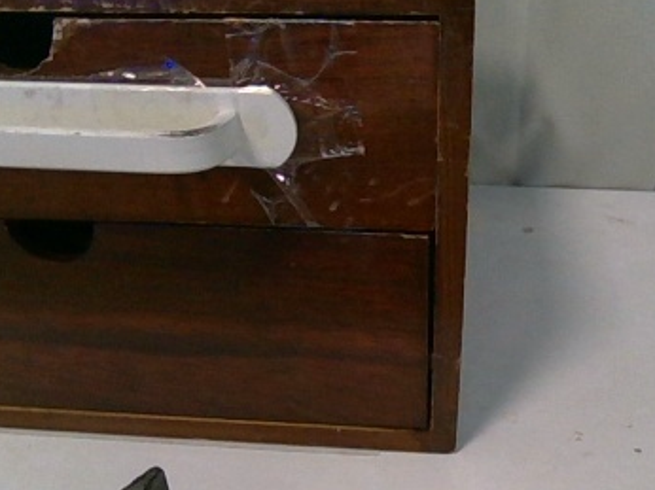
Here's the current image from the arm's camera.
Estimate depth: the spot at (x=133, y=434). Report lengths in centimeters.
Approximately 37.7 centimeters.
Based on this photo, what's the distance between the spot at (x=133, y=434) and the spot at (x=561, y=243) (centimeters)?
33.5 centimeters or so.
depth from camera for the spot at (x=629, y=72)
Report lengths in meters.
Roughly 0.570 meters.
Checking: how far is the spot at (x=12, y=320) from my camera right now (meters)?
Estimated at 0.358 meters.
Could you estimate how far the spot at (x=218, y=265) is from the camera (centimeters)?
I'd say 32.4 centimeters.
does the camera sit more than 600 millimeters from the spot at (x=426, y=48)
No.
